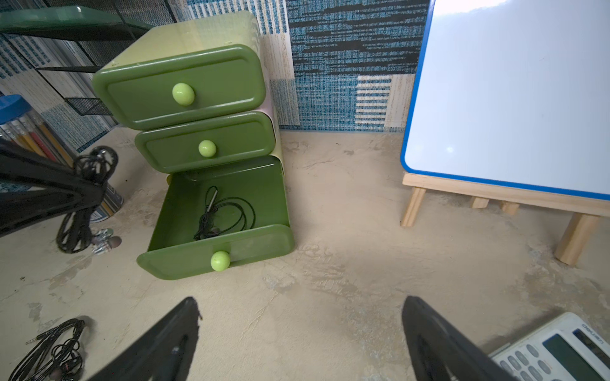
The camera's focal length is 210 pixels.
Which one's nearer, the point at (371, 239) or the point at (305, 146)?
A: the point at (371, 239) B: the point at (305, 146)
A: the point at (371, 239)
The point at (310, 77): how much farther than the point at (448, 284)?
A: 468 mm B: 224 mm C: 981 mm
B: 224 mm
How far away from the viewer does the point at (282, 198) sit?
A: 391 mm B: 833 mm C: 86 mm D: 184 mm
A: 391 mm
Compute the depth of the point at (140, 71) in camera coordinates.
A: 427 mm B: 729 mm C: 250 mm
C: 250 mm
